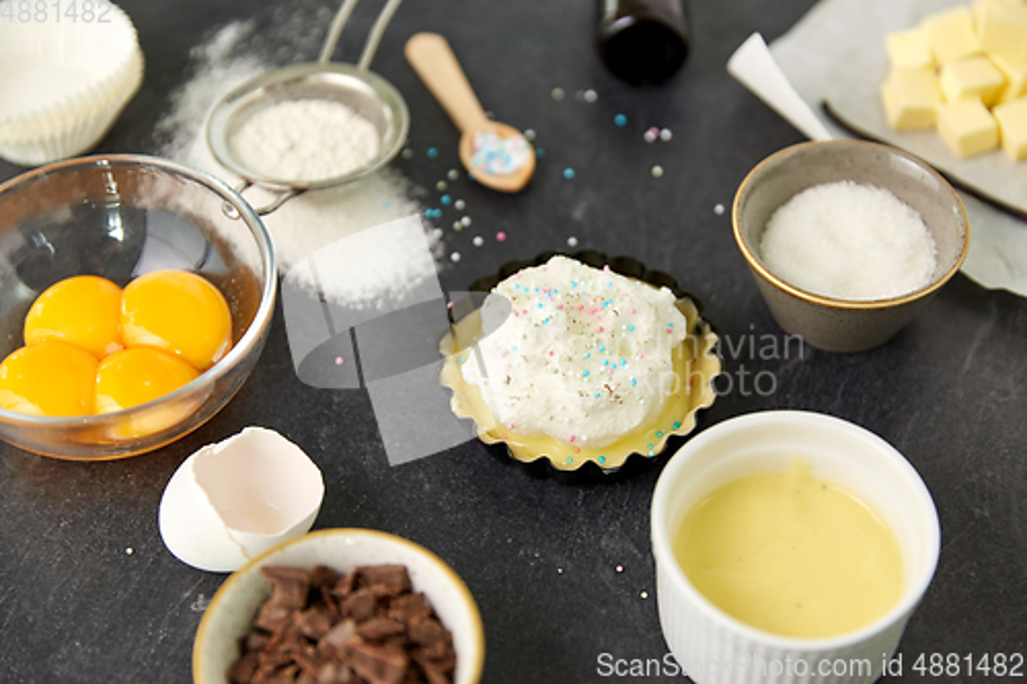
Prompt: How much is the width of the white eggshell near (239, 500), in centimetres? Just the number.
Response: 3.6

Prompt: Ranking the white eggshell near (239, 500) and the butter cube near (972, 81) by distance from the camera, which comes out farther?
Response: butter cube

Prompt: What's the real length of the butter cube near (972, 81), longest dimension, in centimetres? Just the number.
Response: 2.5

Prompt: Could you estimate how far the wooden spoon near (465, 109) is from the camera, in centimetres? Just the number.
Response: 56.5

